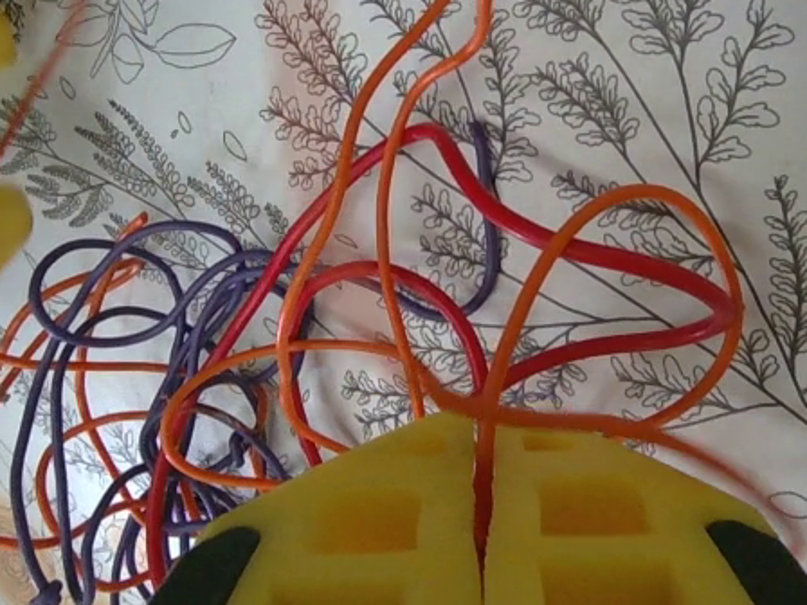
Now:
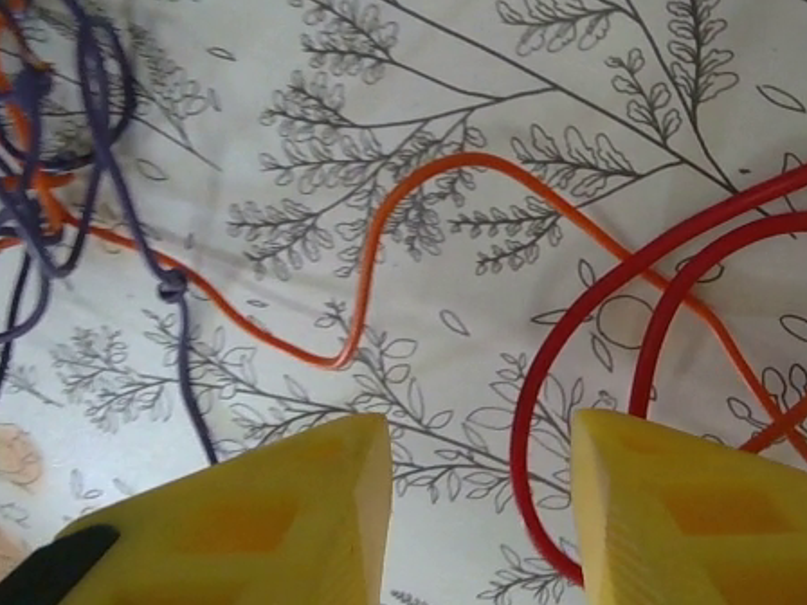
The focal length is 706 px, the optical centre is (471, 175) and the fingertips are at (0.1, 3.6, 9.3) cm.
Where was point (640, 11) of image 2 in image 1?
[743, 262]
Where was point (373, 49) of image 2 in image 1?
[485, 259]
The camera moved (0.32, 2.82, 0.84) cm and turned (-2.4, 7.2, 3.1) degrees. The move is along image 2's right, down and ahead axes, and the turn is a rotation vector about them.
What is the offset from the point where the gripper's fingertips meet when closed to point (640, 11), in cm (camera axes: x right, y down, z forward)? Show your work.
Match in image 1: (743, 262)
Lens distortion: small
Without the rotation = (743, 262) rotated by (2.4, -7.2, -3.1) degrees = (648, 217)
Disparity in y = 217 - 11 = 206 px
Pixels from centre = 217 - 175 = 42 px
Depth = (focal length · move down - pixels from centre · move ahead) / disparity = (706 · 2.82 - 42 · 0.84) / 206 = (1990.92 - 35.28) / 206 = 1955.64 / 206 = 9.5 cm
Right of the camera = (x - centre x) · depth / focal length = (640 - 471) · 9.5 / 706 = 2.3 cm
Down from the camera = (y - centre y) · depth / focal length = (11 - 175) · 9.5 / 706 = -2.2 cm
Offset = (right, down, depth) - fingertips = (2.3, -2.2, 9.5) - (0.1, 3.6, 9.3) = (2.2, -5.8, 0.2) cm
Would closing now pinch that exact spot? no
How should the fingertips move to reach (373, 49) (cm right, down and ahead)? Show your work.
Match in image 1: (485, 259)
Lens distortion: small
Without the rotation = (485, 259) rotated by (2.4, -7.2, -3.1) degrees = (400, 231)
Disparity in y = 231 - 49 = 182 px
Pixels from centre = 231 - 175 = 56 px
Depth = (focal length · move down - pixels from centre · move ahead) / disparity = (706 · 2.82 - 56 · 0.84) / 182 = (1990.92 - 47.04) / 182 = 1943.88 / 182 = 10.7 cm
Right of the camera = (x - centre x) · depth / focal length = (373 - 471) · 10.7 / 706 = -1.5 cm
Down from the camera = (y - centre y) · depth / focal length = (49 - 175) · 10.7 / 706 = -1.9 cm
Offset = (right, down, depth) - fingertips = (-1.5, -1.9, 10.7) - (0.1, 3.6, 9.3) = (-1.6, -5.5, 1.4) cm
Would closing now pinch that exact spot? no
